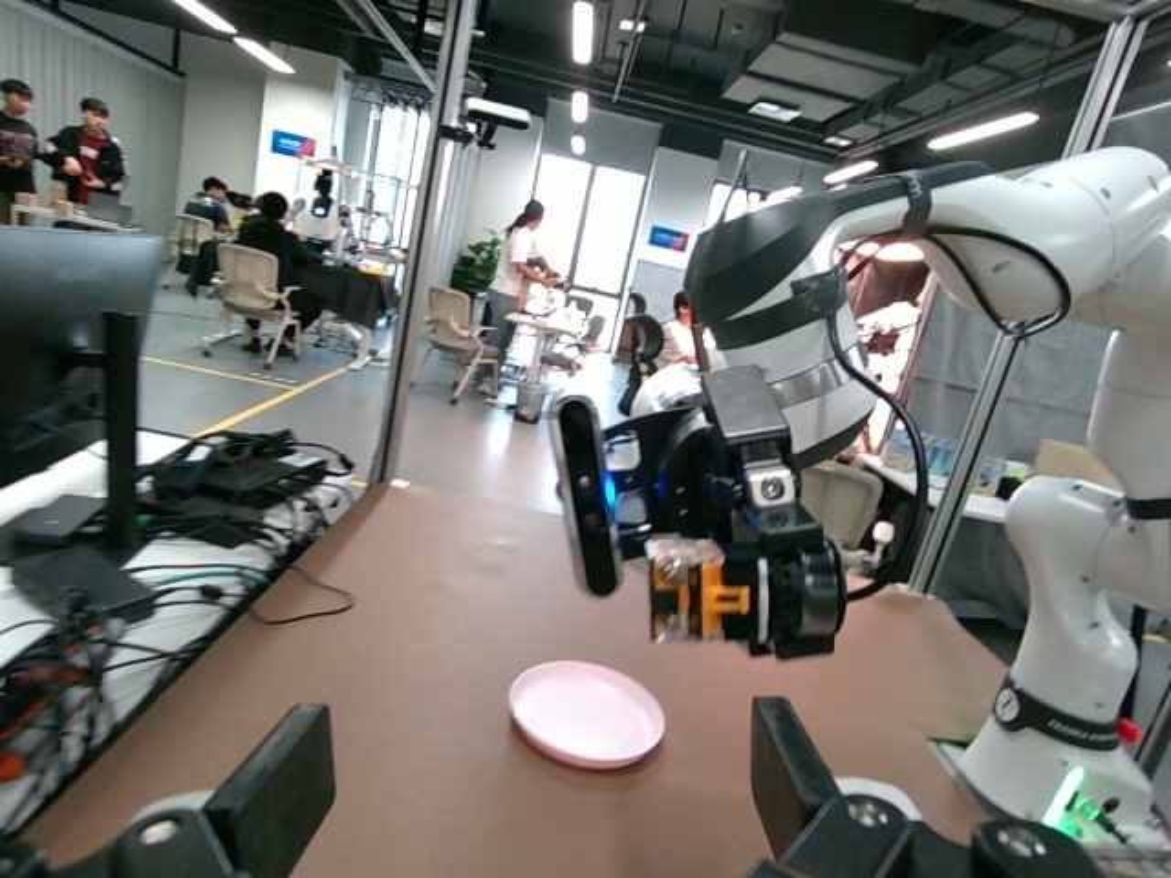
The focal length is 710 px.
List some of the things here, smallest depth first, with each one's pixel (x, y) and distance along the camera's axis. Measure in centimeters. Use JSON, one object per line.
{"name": "pink plate", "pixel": [577, 714], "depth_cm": 82.6}
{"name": "black computer monitor", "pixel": [75, 304], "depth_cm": 88.1}

